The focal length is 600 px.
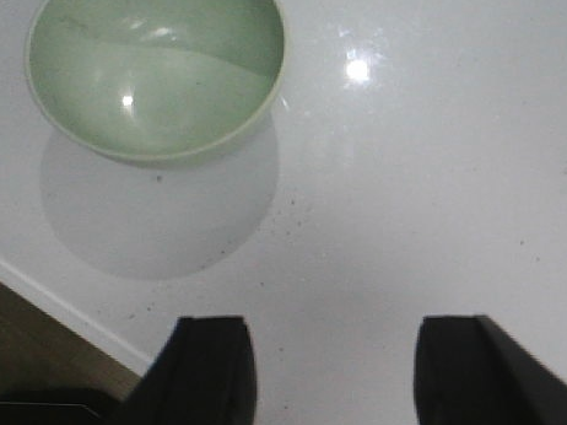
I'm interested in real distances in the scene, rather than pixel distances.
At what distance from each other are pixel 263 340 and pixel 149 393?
0.23 m

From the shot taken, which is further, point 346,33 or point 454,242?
point 346,33

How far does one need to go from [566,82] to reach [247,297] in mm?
237

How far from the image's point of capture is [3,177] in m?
0.36

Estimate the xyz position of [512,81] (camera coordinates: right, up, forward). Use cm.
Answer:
(14.3, 8.2, 37.0)

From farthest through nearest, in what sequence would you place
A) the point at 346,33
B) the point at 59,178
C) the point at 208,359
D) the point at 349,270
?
the point at 346,33
the point at 59,178
the point at 349,270
the point at 208,359

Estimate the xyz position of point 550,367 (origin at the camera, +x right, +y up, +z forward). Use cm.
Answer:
(14.0, -8.2, 31.4)

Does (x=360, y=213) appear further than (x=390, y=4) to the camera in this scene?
No

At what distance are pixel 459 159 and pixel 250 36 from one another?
142 millimetres

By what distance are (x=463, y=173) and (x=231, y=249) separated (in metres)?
0.14

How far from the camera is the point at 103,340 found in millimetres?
325

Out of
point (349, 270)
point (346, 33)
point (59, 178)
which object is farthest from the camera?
point (346, 33)

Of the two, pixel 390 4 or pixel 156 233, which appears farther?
pixel 390 4

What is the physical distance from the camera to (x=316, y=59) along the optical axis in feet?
1.24

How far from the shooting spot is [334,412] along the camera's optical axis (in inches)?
12.22

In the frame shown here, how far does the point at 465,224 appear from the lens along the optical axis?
1.117 ft

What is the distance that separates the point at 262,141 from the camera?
0.36 metres

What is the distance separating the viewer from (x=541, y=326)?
32.1cm

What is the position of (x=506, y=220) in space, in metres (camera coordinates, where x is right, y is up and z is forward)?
(0.128, -0.005, 0.341)

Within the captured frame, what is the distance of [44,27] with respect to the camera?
32.3 centimetres

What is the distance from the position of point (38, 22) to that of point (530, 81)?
28.5 cm

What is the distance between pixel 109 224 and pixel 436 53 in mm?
224

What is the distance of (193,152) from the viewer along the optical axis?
290mm
